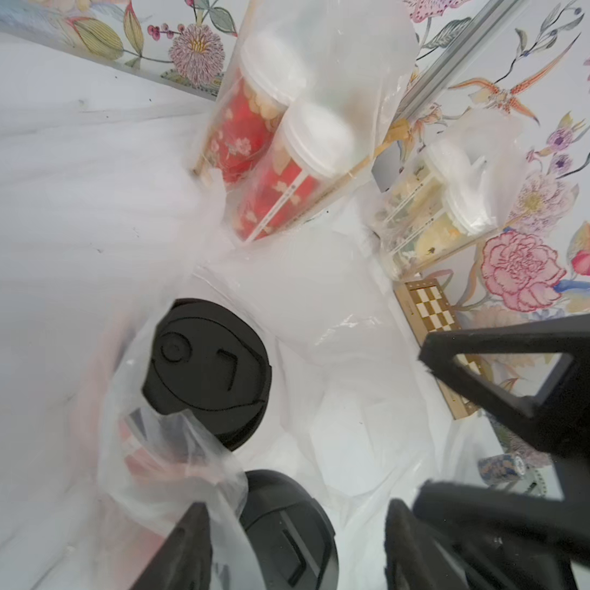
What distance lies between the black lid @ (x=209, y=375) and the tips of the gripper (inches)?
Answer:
roughly 3.8 in
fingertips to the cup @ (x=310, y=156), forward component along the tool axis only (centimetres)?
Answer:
roughly 34.1 cm
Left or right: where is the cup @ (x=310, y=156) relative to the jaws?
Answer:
right
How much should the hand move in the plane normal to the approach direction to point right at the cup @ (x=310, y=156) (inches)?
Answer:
0.4 in to the right, 2.2 in up
